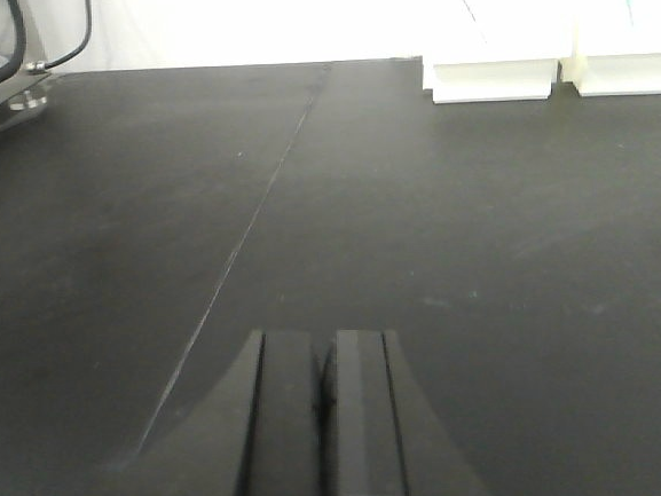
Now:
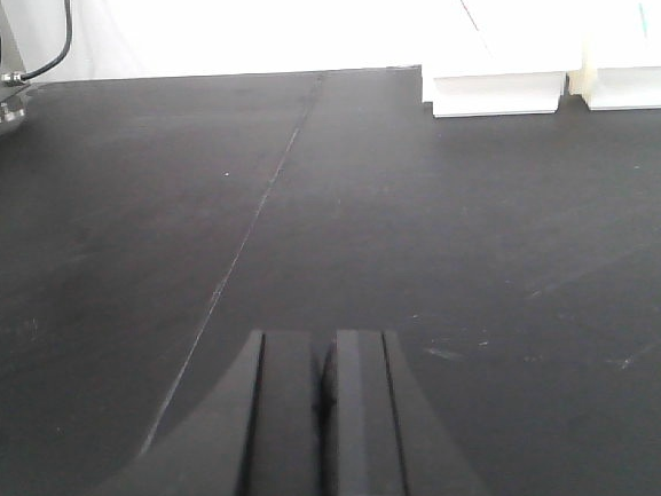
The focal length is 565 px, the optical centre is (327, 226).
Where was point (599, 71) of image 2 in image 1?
[589, 59]
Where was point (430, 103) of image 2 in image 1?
[430, 90]
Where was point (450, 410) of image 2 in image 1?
[441, 346]
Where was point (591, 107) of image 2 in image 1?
[582, 93]
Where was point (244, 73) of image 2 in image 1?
[254, 64]
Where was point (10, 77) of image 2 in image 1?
[34, 66]
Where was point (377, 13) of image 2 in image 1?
[381, 6]
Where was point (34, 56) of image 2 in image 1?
[56, 46]
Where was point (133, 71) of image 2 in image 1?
[148, 62]
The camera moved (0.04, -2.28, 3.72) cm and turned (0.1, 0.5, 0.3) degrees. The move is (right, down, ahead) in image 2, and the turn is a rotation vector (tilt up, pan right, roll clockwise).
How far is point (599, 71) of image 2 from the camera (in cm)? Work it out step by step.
In image 1: (589, 59)
Lens distortion: small
Corrected for the turn = (589, 59) rotated by (-0.1, -0.5, -0.3) degrees = (582, 59)
Disparity in x = 582 - 599 = -17 px
Pixels from centre = 582 - 327 = 255 px
Depth = (focal length * move right - pixels from centre * move ahead) / disparity = (565 * 0.04 - 255 * 3.72) / (-17) = (22.6 - 948.6) / (-17) = -926 / (-17) = 54.5 cm
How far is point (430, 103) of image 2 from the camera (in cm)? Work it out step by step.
In image 1: (430, 90)
Lens distortion: small
Corrected for the turn = (430, 90) rotated by (-0.1, -0.5, -0.3) degrees = (424, 91)
Disparity in y = 91 - 103 = -12 px
Pixels from centre = 91 - 226 = -135 px
Depth = (focal length * move down - pixels from centre * move ahead) / disparity = (565 * (-2.28) - (-135) * 3.72) / (-12) = (-1288.2 - (-502.2)) / (-12) = -786 / (-12) = 65.5 cm
